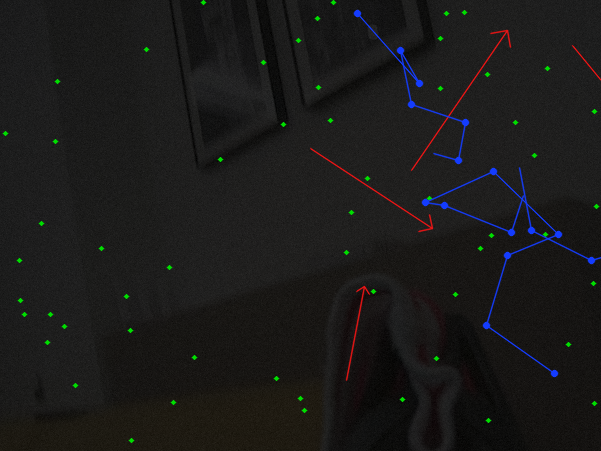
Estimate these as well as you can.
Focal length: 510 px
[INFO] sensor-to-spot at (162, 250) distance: 1.98 m
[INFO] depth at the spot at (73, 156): 1.89 m
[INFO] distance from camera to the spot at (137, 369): 1.56 m
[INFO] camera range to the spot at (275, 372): 1.13 m
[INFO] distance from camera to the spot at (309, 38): 1.44 m
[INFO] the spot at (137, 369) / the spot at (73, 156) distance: 0.75 m
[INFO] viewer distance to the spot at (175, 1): 1.88 m
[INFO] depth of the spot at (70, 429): 1.27 m
